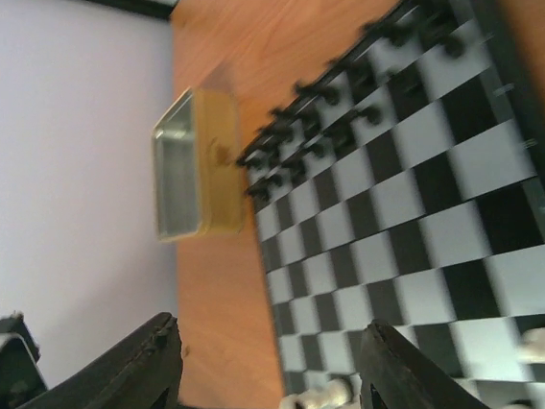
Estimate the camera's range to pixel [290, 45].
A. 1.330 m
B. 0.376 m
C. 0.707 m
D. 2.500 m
B
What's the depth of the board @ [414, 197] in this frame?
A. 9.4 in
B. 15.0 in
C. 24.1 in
A
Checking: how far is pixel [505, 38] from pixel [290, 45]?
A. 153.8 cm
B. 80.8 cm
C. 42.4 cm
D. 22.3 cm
D
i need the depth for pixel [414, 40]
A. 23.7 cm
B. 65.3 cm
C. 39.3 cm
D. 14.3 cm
A
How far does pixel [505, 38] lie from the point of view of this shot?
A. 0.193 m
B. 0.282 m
A
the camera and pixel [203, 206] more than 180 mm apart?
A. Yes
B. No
A
